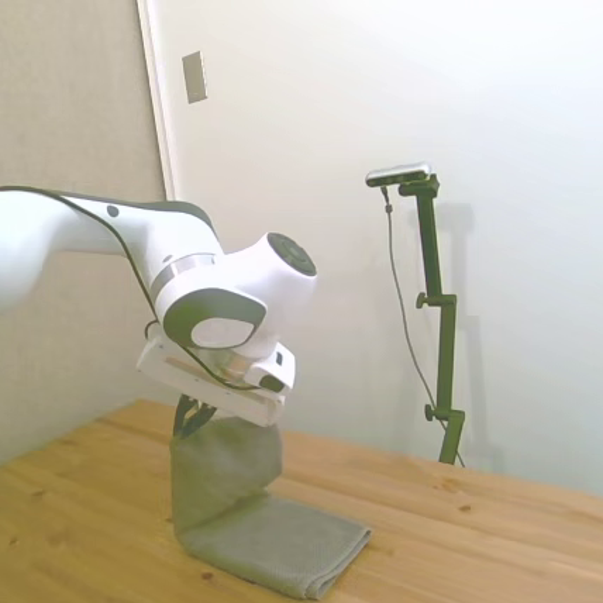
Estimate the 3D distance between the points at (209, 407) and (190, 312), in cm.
24.3
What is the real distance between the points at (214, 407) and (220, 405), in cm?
1.7
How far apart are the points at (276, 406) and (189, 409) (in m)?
0.13
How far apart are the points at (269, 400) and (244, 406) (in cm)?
3.7
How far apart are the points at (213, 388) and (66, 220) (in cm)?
29.3
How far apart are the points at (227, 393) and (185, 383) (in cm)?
5.7
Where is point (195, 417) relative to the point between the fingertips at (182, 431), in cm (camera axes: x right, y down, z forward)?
2.1, -2.7, -4.0
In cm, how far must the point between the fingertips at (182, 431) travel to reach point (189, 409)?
6.4
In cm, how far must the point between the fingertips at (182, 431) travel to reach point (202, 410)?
7.1
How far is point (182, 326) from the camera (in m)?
0.55
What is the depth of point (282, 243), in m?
0.59
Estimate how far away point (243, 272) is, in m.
0.56
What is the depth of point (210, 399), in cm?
73.3
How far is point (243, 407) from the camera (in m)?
0.73
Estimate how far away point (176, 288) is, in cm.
54.8
